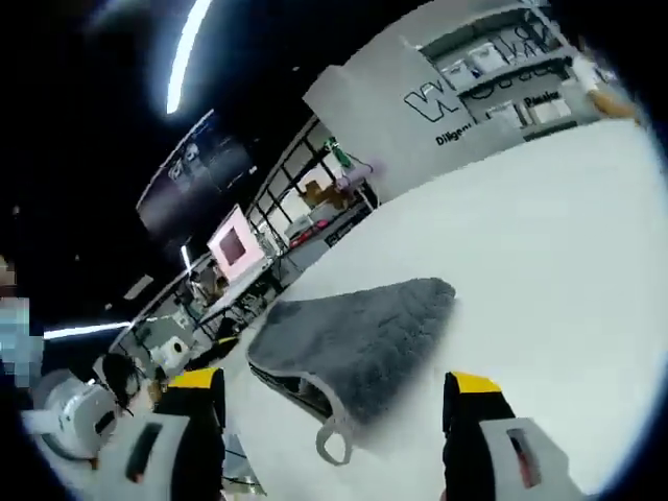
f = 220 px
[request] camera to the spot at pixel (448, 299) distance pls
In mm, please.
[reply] 206 mm
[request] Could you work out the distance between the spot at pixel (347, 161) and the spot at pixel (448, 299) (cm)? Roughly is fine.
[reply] 256 cm
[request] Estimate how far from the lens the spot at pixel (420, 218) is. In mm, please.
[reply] 577 mm
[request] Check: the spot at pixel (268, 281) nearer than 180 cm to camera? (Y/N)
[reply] Y
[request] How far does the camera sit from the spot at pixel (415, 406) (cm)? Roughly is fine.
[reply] 15 cm
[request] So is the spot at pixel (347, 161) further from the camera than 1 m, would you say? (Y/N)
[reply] Y
